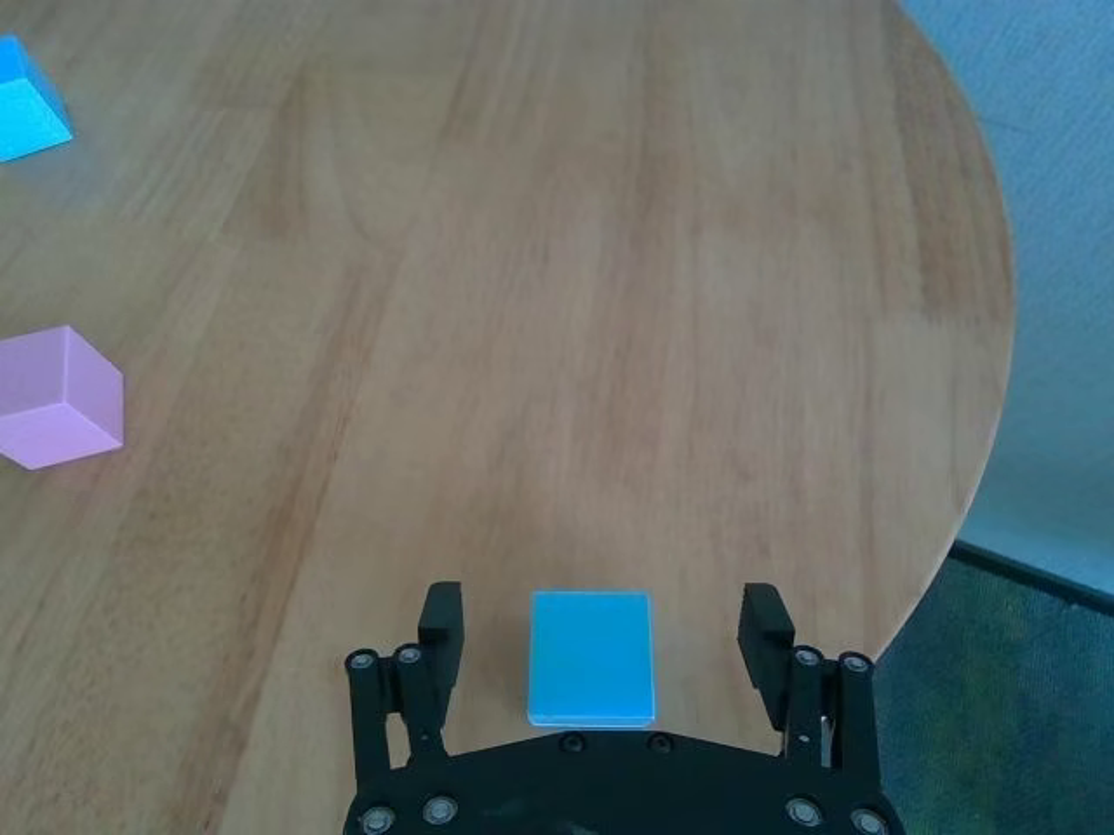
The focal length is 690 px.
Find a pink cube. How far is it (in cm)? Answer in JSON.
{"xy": [63, 395], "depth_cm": 20.1}
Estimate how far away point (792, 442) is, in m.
0.225
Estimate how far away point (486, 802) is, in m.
0.096
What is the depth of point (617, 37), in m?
0.325
